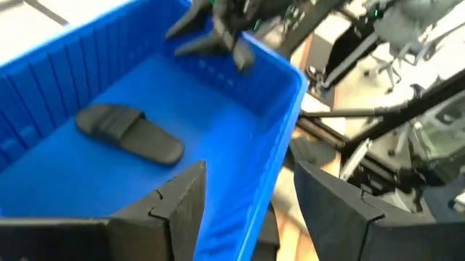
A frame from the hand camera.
required jaw opening for the black slide near (113, 123): 9 centimeters
physical length of the black slide near (113, 123): 24 centimeters
distance camera to the black slide near (113, 123): 51 centimeters
